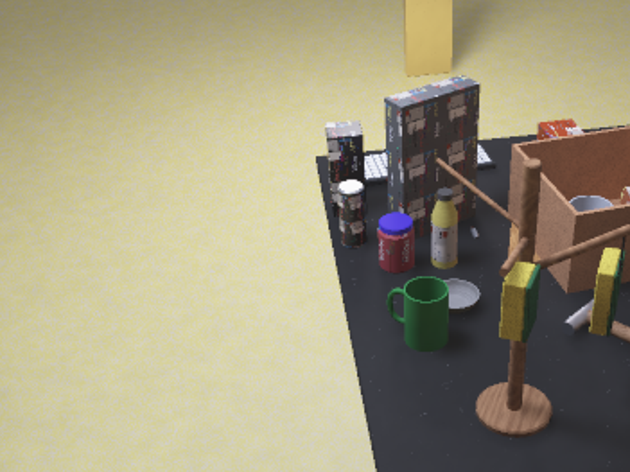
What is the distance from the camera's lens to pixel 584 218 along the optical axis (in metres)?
1.519

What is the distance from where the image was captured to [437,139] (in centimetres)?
171.7

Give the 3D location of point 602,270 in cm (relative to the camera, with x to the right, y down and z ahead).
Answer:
(41.8, 4.9, 123.4)

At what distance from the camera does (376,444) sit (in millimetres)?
1310

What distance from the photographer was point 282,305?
8.915 ft

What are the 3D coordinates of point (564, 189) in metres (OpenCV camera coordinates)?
(0.535, -0.101, 1.838)

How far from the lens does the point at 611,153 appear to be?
1.815m

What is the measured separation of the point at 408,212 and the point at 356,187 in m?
0.121

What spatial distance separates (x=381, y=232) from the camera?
1.674 metres

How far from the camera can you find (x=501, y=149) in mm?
2126

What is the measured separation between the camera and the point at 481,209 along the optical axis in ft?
6.202

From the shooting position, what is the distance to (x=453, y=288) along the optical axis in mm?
1623

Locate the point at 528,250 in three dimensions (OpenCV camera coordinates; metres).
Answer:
(0.292, 0.019, 1.170)
